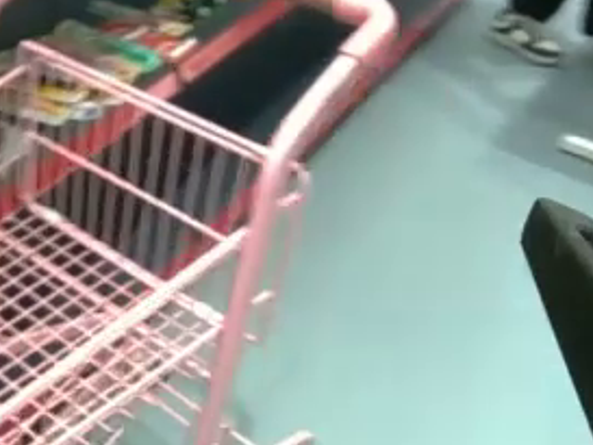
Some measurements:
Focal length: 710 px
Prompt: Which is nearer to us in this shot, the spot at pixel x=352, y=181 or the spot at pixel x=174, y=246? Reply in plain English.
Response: Going with the spot at pixel x=174, y=246.

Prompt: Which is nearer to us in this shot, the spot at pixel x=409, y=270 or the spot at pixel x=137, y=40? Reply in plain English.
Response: Going with the spot at pixel x=137, y=40.

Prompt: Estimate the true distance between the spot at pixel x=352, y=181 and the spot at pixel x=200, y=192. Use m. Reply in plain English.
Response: It's about 0.42 m.

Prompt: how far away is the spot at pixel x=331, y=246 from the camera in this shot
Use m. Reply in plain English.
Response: 1.65 m from the camera.

